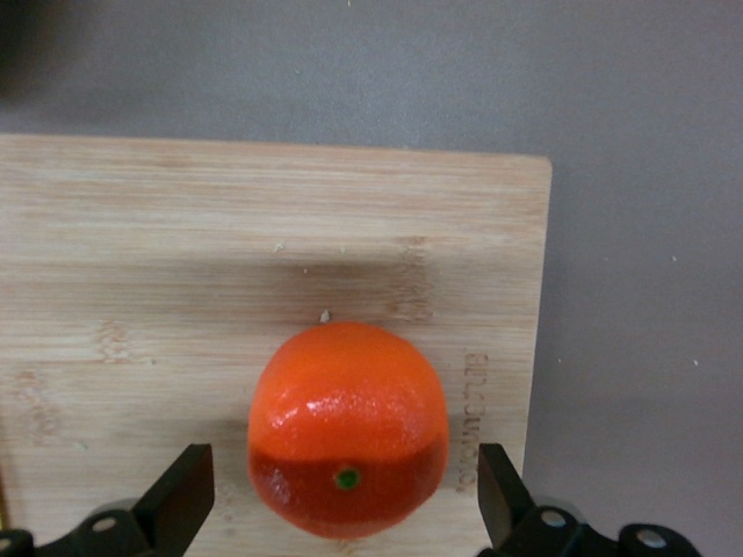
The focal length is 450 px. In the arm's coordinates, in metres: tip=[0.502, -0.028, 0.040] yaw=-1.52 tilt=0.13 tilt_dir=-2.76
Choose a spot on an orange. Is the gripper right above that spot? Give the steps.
Orange: at (350, 406)
Where the gripper would land: (347, 453)
Error right in the image ≈ 0.002 m
Error up in the image ≈ 0.029 m
Image right, in the arm's axes = (cos(yaw), sin(yaw)) = (cos(-1.52), sin(-1.52)) = (0.051, -0.999)
Image up, in the arm's axes = (-sin(yaw), cos(yaw)) = (0.999, 0.051)
Move = error right * image right + error up * image up = 0.002 * (0.051, -0.999) + 0.029 * (0.999, 0.051) = (0.029, -0.001) m
New position = tip + move = (0.502, -0.028) + (0.029, -0.001) = (0.531, -0.029) m
Length of the move = sqrt(0.029^2 + (-0.001)^2) = 0.029 m
Lined up (within 0.02 m)? 0.029 >= 0.02, so no
